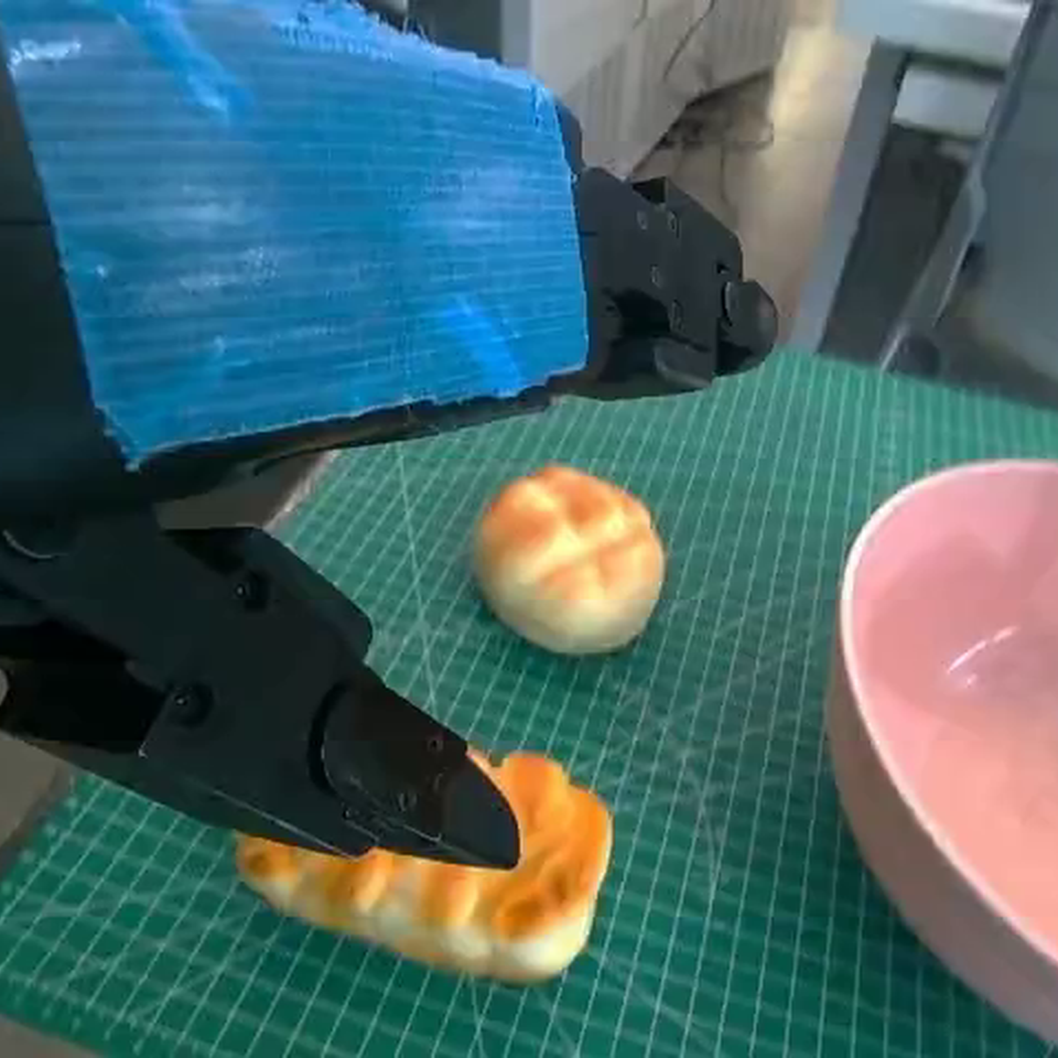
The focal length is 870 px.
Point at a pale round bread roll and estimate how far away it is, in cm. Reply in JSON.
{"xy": [569, 560], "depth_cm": 32.1}
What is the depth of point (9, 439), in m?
0.05
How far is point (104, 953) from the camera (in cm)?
24.7
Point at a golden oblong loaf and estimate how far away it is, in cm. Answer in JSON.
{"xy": [516, 924], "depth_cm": 23.2}
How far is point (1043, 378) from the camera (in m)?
1.07
